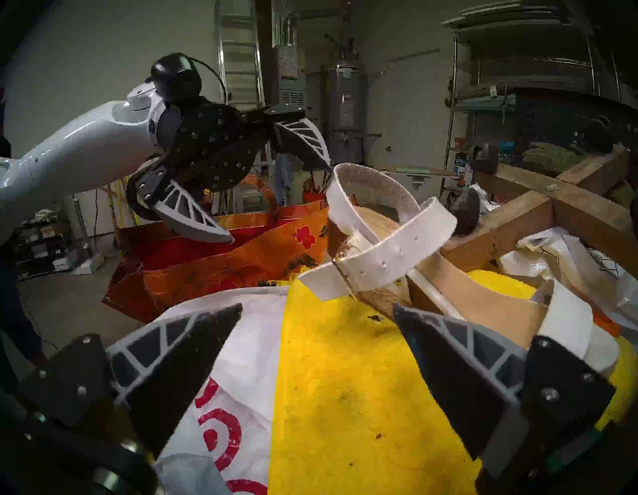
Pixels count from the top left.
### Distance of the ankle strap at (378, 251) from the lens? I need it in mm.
approx. 117 mm

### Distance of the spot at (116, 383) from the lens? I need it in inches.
approx. 2.0 in

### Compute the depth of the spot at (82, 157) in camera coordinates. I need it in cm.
approx. 22.9 cm

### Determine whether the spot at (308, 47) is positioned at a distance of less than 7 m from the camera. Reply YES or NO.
YES

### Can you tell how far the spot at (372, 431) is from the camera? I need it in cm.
approx. 11.5 cm

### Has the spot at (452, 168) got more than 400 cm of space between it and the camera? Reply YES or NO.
NO

